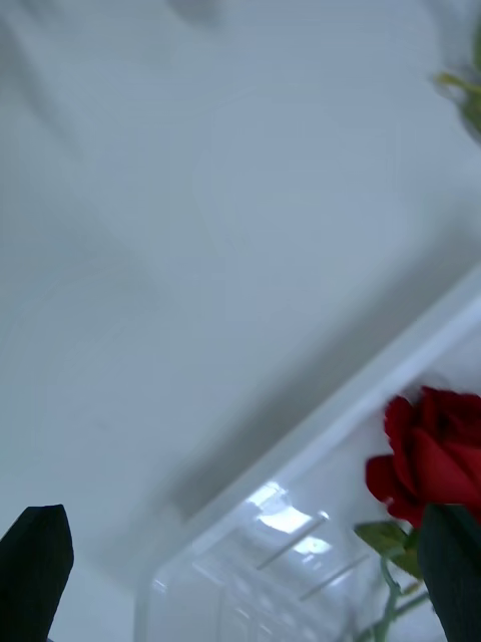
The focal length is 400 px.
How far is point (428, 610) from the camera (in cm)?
29.9
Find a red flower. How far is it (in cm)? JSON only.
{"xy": [438, 446], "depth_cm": 19.5}
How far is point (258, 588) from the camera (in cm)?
31.3
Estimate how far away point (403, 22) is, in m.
0.194
